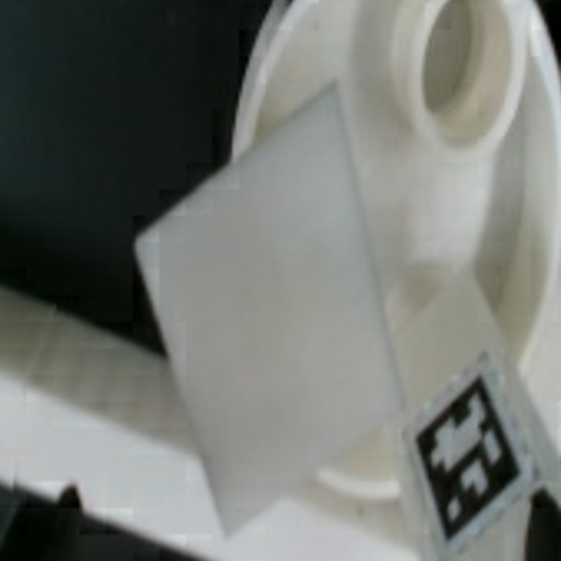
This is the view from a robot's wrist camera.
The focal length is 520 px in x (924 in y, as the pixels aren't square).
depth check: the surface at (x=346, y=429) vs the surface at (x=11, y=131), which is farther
The surface at (x=11, y=131).
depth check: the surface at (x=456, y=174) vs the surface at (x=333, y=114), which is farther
The surface at (x=456, y=174).
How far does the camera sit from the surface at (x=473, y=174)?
17.8 centimetres.
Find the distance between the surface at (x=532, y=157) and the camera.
16.6 centimetres.
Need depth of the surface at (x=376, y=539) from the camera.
18.2 centimetres.
